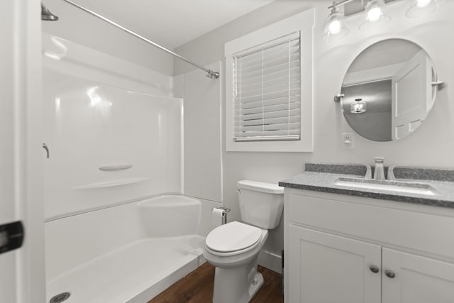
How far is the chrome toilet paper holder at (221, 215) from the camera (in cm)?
184.8
